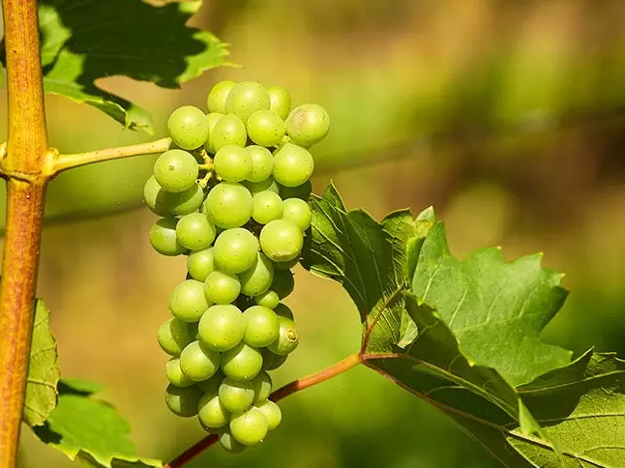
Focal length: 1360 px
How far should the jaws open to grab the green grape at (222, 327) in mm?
about 13mm
